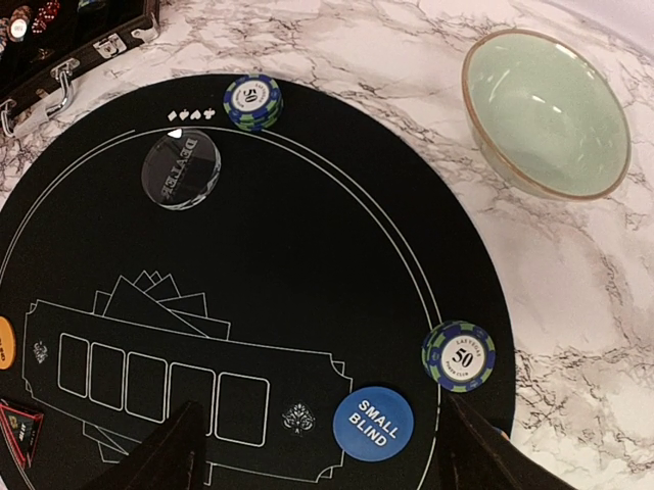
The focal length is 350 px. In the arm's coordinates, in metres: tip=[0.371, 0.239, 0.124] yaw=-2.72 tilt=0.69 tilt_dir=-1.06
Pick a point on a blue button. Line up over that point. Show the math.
Blue button: at (373, 419)
Spot straight below the gripper: (335, 371)
Gap right in the picture ~ 0.023 m
Gap up in the picture ~ -0.030 m
Picture right, in the arm's axes = (cos(yaw), sin(yaw)) = (cos(-2.72), sin(-2.72)) = (-0.912, -0.409)
Picture up, in the arm's axes = (-sin(yaw), cos(yaw)) = (0.409, -0.912)
Move = gap right * picture right + gap up * picture up = 0.023 * (-0.912, -0.409) + (-0.030) * (0.409, -0.912) = (-0.033, 0.018) m
New position = tip + move = (0.371, 0.239) + (-0.033, 0.018) = (0.338, 0.257) m
Length of the move = sqrt((-0.033)**2 + 0.018**2) = 0.038 m
Already lined up (within 0.02 m)? 0.038 >= 0.02, so no
